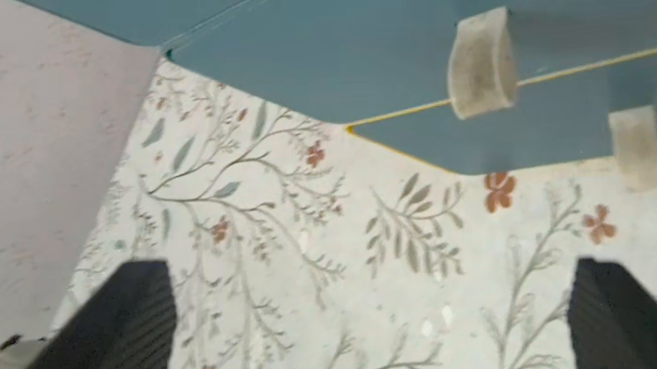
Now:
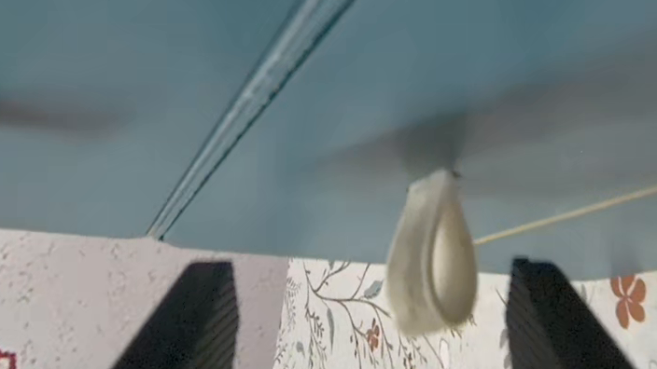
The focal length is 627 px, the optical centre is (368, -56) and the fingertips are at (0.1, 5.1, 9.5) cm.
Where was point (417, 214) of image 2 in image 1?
[482, 39]
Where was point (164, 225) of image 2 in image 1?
[193, 35]
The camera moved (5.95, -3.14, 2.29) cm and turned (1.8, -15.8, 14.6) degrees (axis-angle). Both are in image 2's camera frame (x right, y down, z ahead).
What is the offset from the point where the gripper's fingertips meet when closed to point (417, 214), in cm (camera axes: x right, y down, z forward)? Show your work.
Match in image 1: (482, 39)
Lens distortion: small
Corrected for the turn = (482, 39) rotated by (-1.8, 15.8, -14.6) degrees = (701, 11)
Disparity in x = 701 − 417 = 284 px
Pixels from centre = 701 − 368 = 333 px
Depth = (focal length × move right − pixels from centre × move ahead) / disparity = (627 × 5.95 − 333 × 2.29) / 284 = (3730.65 − 762.57) / 284 = 2968.08 / 284 = 10.5 cm
Right of the camera ≈ 0.8 cm
Down from the camera ≈ 4.2 cm
From the fingertips = (right, down, depth) − fingertips = (0.8, 4.2, 10.5) − (0.1, 5.1, 9.5) = (0.7, -0.9, 1.0) cm
Between the fingers? maybe
